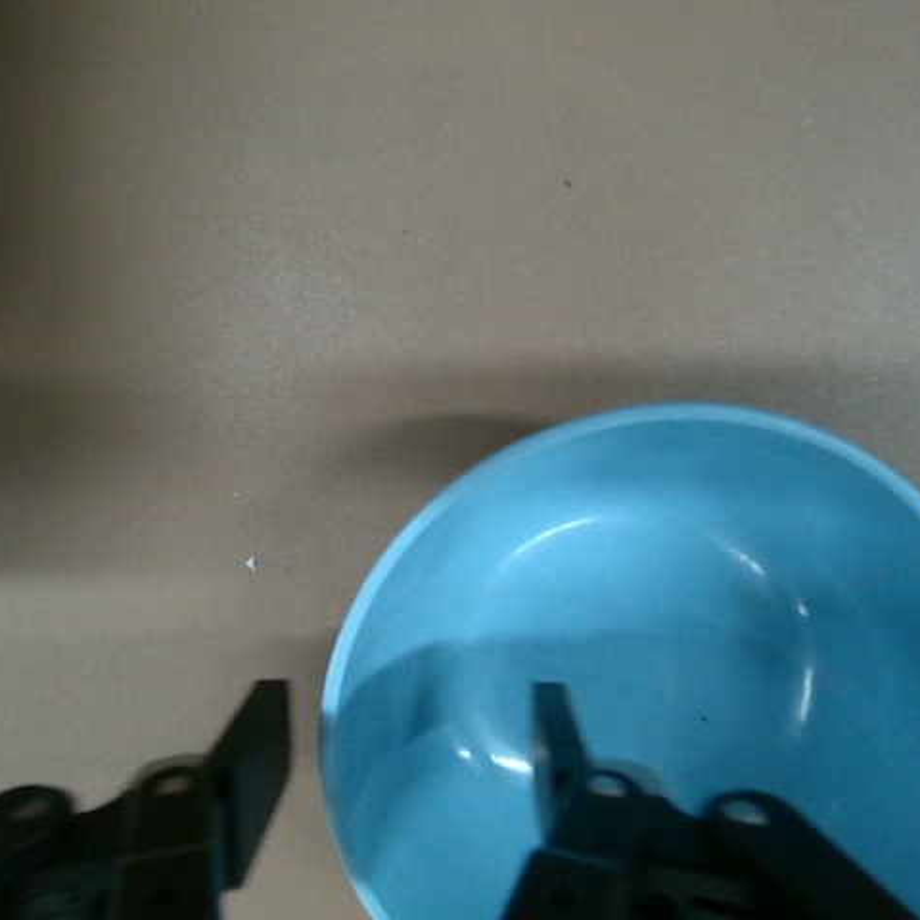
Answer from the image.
- Is the blue bowl @ (736, 595) to the right of the parallel jaws? (yes/no)
- yes
- Suppose the gripper extends 0.4 in forward. Do the fingertips end up beyond the point level with the blue bowl @ (736, 595)? (yes/no)
- no
- Which vertical direction in image space increases the gripper's clearance from the blue bowl @ (736, 595)?
- down
